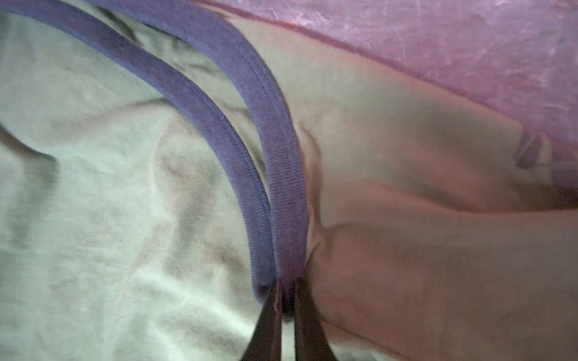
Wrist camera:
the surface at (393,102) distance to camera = 4.2 inches.
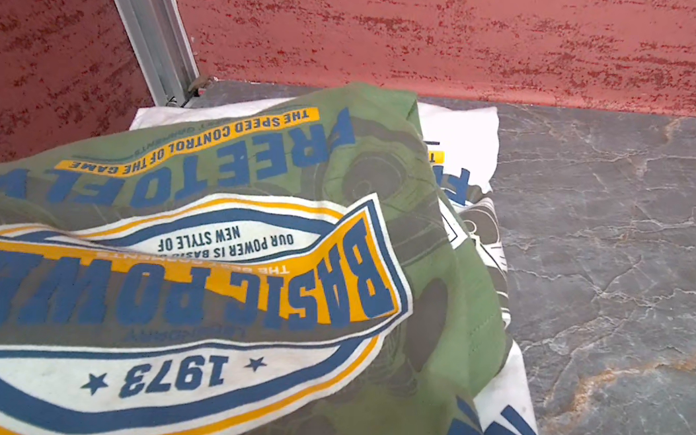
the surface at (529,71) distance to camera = 16.0 inches.
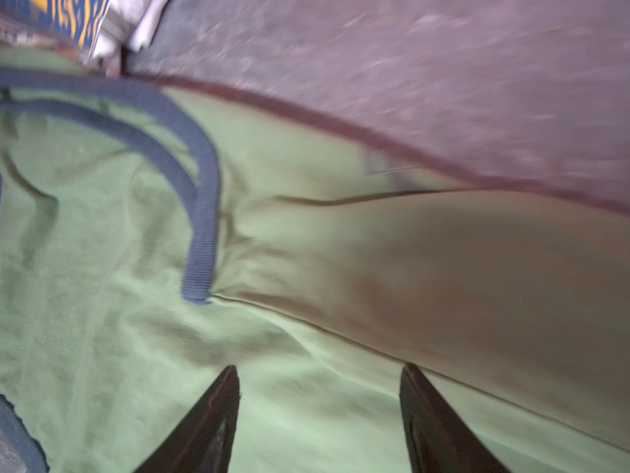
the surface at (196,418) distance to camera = 2.8 inches.
